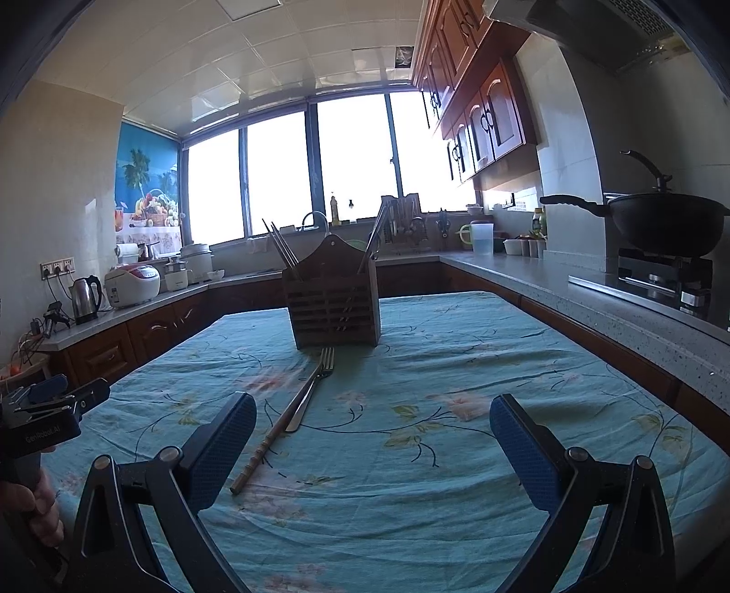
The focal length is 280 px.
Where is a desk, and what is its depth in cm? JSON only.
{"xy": [456, 455], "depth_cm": 19.1}
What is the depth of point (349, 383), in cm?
33.3
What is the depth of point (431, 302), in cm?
67.3
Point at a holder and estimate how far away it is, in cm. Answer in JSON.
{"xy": [334, 300], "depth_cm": 44.4}
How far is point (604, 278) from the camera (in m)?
0.47
